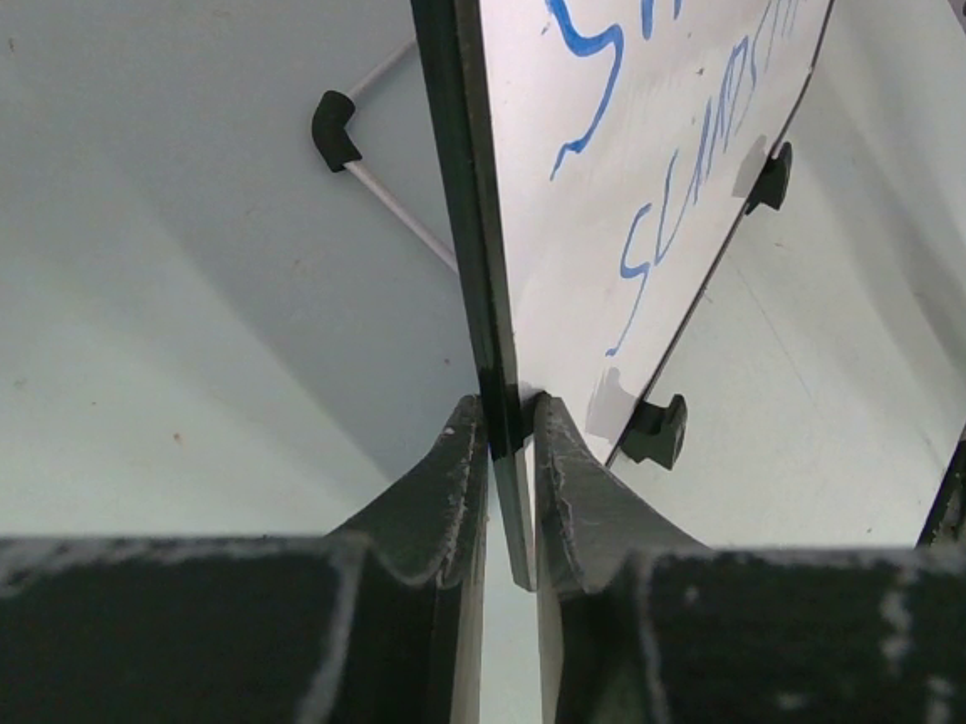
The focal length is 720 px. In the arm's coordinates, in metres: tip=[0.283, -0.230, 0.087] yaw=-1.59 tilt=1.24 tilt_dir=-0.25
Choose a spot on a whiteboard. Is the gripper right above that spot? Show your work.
Whiteboard: pixel (649, 19)
Spot straight below the gripper: (359, 458)
Error right in the image ≈ -0.003 m
Error up in the image ≈ 0.063 m
Image right, in the arm's axes = (cos(yaw), sin(yaw)) = (cos(-1.59), sin(-1.59)) = (-0.019, -1.000)
Image up, in the arm's axes = (-sin(yaw), cos(yaw)) = (1.000, -0.019)
Move = error right * image right + error up * image up = -0.003 * (-0.019, -1.000) + 0.063 * (1.000, -0.019) = (0.063, 0.002) m
New position = tip + move = (0.283, -0.230) + (0.063, 0.002) = (0.346, -0.228) m
Distance to move = sqrt(0.063^2 + 0.002^2) = 0.063 m
Lined up (within 0.02 m)? 0.063 >= 0.02, so no
